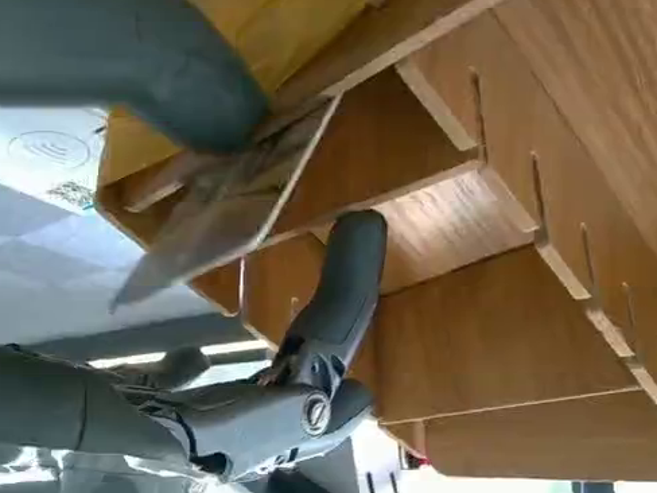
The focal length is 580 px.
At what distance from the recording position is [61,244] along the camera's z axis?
243.5 cm

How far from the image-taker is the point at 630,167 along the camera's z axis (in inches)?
6.22

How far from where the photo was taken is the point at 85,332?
355.3 centimetres

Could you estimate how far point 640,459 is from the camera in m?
0.183

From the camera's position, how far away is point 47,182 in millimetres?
218

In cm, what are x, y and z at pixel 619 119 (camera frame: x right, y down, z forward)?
(6.9, -3.1, 14.7)

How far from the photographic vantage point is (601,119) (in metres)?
0.148

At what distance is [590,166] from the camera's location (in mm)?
155

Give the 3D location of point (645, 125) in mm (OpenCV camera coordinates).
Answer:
(76, -29, 147)

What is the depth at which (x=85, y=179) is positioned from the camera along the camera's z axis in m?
0.217

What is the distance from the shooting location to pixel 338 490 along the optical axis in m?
1.198

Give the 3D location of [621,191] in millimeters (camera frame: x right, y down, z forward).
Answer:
(78, -15, 164)
